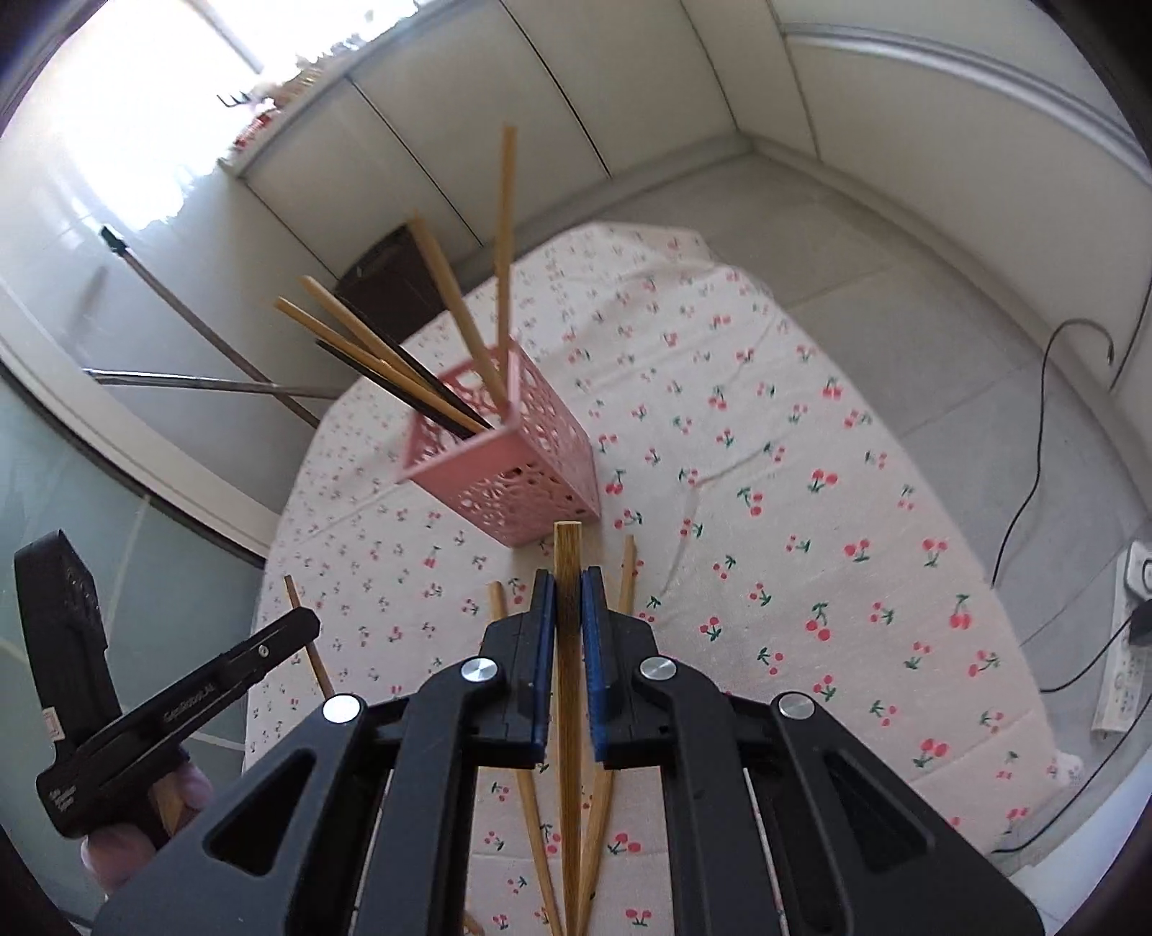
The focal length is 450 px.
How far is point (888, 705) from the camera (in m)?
0.141
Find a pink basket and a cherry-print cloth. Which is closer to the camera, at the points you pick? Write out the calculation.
Pink basket: at (522, 476), depth: about 22.8 cm
Cherry-print cloth: at (801, 557), depth: about 20.0 cm
Comparison: 20.0 < 22.8
Closer: cherry-print cloth
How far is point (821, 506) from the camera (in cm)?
20.7
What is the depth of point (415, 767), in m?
0.051
